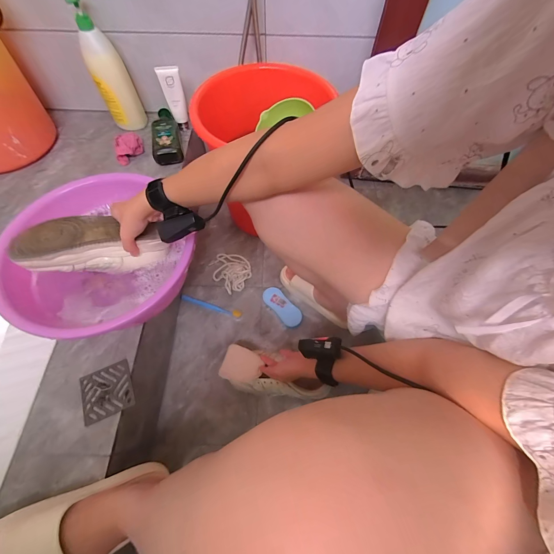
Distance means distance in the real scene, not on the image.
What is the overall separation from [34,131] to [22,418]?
76.0cm

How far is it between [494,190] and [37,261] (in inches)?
24.52

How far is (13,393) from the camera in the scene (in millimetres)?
484

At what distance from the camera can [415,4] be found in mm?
531

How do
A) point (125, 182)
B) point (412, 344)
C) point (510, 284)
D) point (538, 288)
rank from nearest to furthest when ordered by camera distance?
point (538, 288)
point (510, 284)
point (412, 344)
point (125, 182)

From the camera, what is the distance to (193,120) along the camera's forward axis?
0.569 meters

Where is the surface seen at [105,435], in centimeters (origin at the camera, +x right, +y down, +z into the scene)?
(-29.0, 26.9, 44.9)

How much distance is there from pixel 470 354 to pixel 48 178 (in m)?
0.999

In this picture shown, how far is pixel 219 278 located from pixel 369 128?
63.3 cm

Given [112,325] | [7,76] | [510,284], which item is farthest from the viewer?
[7,76]

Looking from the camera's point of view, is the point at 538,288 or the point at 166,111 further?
the point at 166,111

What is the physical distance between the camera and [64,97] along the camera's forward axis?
81.9 centimetres

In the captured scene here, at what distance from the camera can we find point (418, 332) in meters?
0.351

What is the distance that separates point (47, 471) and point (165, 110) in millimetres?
919

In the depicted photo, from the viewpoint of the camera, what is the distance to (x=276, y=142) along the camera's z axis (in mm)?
294

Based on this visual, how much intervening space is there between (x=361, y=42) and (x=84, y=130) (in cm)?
83.6

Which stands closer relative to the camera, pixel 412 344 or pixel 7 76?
pixel 412 344

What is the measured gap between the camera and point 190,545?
0.487 feet

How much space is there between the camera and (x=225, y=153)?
0.331 meters

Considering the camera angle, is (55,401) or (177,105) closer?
(55,401)

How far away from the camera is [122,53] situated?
2.348ft

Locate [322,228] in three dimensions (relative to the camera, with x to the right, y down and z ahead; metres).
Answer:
(0.066, -0.070, 0.384)

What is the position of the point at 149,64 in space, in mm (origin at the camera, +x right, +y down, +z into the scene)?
(-360, -599, 748)
